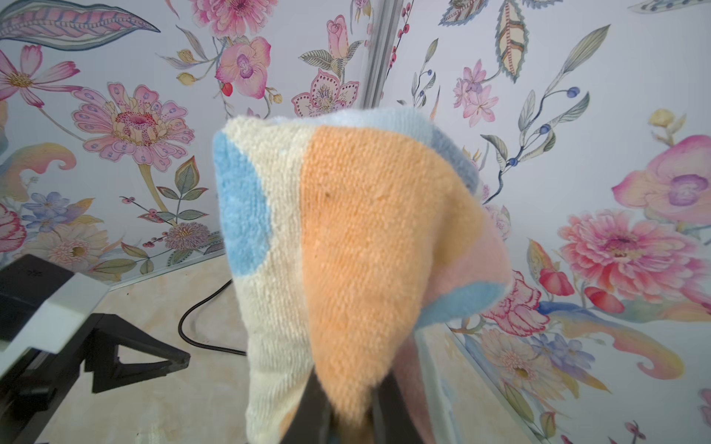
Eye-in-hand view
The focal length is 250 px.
How far do you reckon the spot at (401,210) is from the spot at (231,144)? Answer in mm. A rough figure will do. About 54 mm apart.
i need the depth for the spot at (284,173)
Answer in mm. A rough figure will do. That's 77 mm.
Which is at a greater distance from the camera, the spot at (108,363) or the spot at (231,144)? The spot at (108,363) is more distant.
Need to know the nearer one: the spot at (257,98) or the spot at (316,193). It's the spot at (316,193).
How far does the camera sit from the spot at (401,210)? Answer in mm. A rough figure will do. Around 73 mm.
Estimate how far from the lens the spot at (102,49) is. Answer in mm. A rough figure will do. It's 330 mm away.
